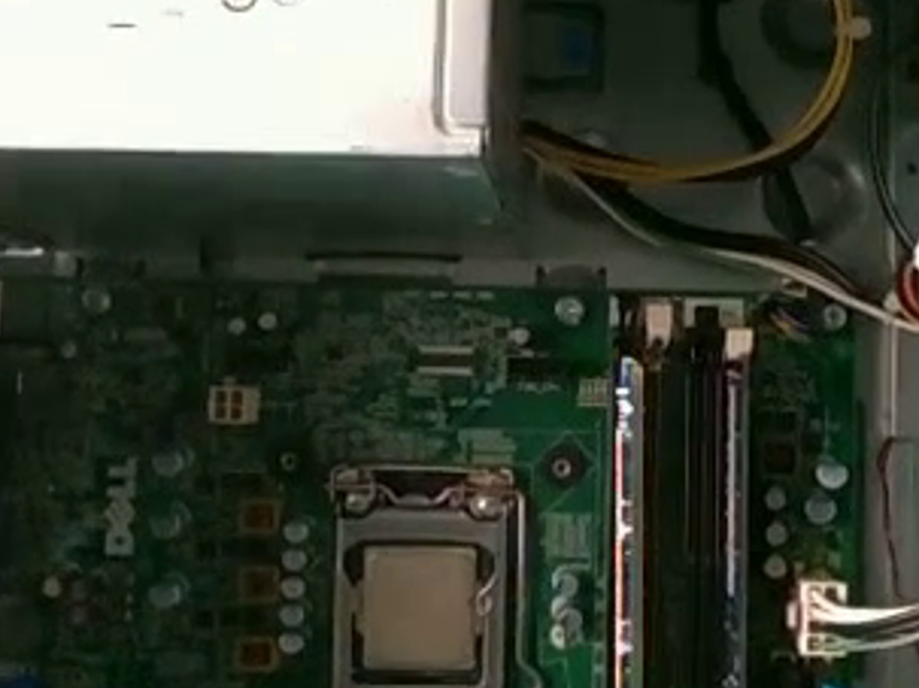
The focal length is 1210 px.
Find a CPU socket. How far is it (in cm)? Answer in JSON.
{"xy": [426, 537], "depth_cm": 32.5}
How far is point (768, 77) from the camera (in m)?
0.347
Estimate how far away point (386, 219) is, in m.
0.272
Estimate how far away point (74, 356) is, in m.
0.332
